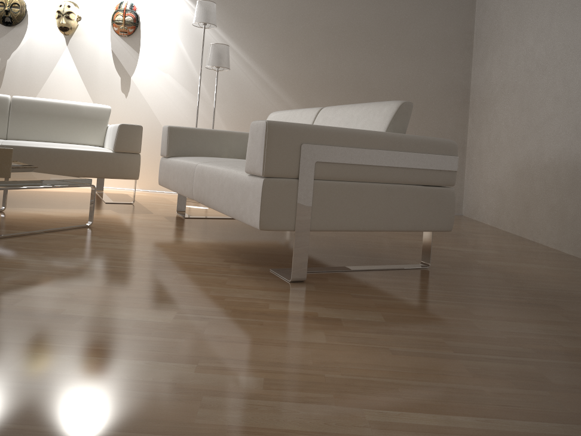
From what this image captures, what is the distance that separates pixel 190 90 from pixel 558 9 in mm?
3092

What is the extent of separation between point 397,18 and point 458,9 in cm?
58

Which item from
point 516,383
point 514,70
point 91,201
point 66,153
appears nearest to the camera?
point 516,383

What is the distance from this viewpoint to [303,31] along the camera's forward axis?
4.71 meters

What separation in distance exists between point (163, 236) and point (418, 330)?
152 centimetres

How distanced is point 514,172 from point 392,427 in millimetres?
3287

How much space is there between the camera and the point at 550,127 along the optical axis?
3324mm

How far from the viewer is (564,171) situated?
316cm

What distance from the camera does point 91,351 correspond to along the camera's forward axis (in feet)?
3.97

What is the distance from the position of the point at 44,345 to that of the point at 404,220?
138cm

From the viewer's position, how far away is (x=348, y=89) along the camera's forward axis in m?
4.78

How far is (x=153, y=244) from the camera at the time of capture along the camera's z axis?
245 centimetres

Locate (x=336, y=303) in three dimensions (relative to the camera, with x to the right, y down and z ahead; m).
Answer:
(0.15, 0.27, 1.74)

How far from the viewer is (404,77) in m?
4.78

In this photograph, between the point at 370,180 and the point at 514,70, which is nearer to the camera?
the point at 370,180

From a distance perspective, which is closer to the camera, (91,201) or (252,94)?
(91,201)

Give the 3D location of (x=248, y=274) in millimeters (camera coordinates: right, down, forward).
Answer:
(-158, 208, 2018)

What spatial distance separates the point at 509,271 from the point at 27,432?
2.12 meters

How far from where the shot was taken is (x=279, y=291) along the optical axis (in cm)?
182

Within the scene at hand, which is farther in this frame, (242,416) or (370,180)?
(370,180)

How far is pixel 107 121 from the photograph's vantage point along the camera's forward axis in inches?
164

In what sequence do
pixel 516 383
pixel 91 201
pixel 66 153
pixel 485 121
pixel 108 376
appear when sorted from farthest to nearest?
pixel 485 121, pixel 66 153, pixel 91 201, pixel 516 383, pixel 108 376

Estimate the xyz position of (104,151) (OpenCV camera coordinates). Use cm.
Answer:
(-129, -46, 361)
